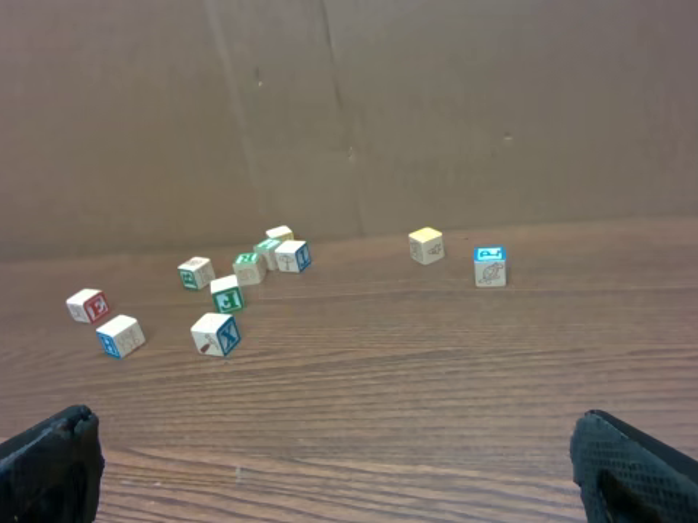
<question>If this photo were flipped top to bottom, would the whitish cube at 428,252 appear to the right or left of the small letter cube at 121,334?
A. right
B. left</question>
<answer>A.</answer>
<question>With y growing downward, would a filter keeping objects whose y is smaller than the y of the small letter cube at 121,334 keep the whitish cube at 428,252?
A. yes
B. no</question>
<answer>A.</answer>
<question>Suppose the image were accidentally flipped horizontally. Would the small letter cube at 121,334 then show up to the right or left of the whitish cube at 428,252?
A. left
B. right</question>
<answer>B.</answer>
